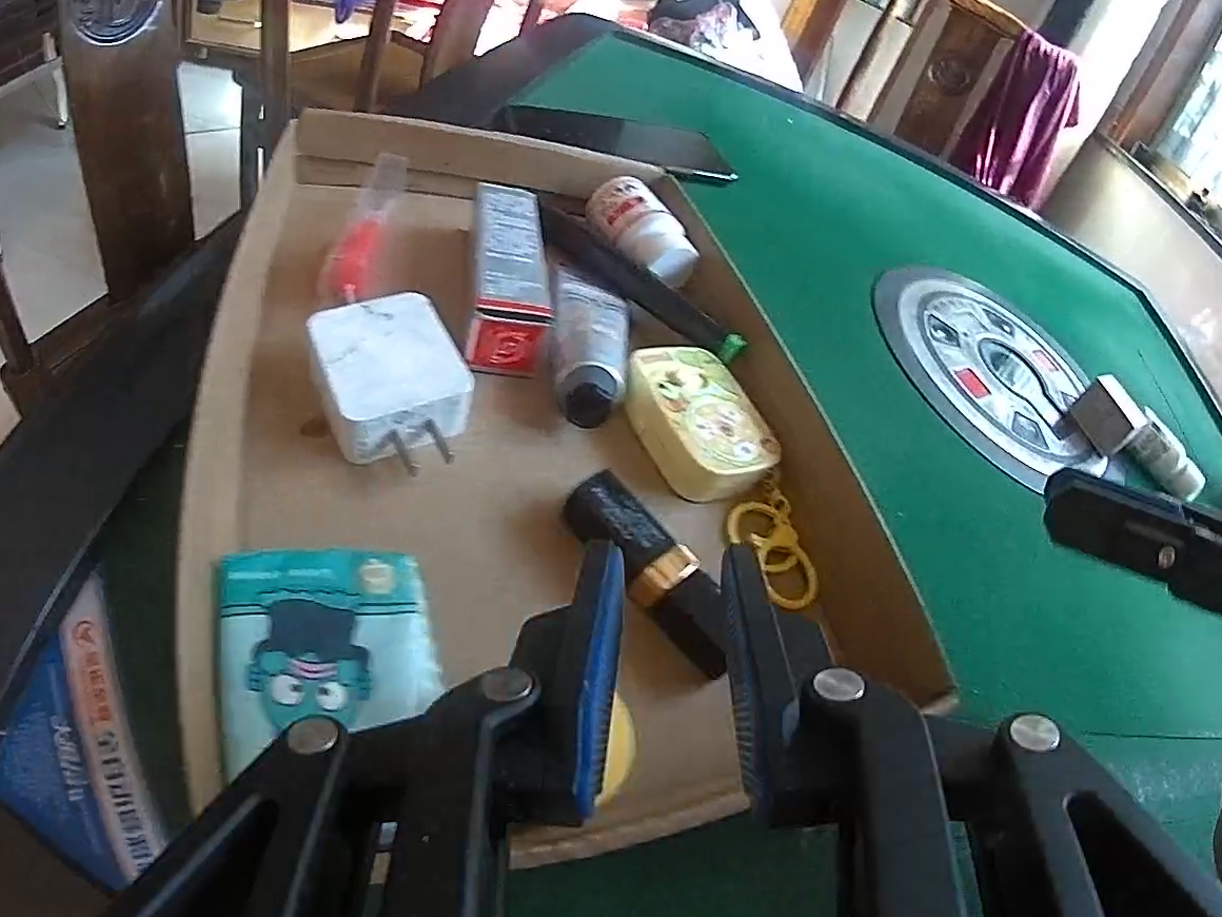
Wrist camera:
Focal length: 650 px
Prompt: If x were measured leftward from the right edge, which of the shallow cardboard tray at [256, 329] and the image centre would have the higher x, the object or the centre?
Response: The object

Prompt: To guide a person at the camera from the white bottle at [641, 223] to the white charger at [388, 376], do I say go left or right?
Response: Left

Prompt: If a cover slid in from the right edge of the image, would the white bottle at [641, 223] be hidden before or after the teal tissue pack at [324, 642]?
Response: Before

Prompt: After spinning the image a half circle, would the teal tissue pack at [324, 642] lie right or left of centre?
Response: Right

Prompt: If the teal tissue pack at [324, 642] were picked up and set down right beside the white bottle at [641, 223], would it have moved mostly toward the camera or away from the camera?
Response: Away from the camera

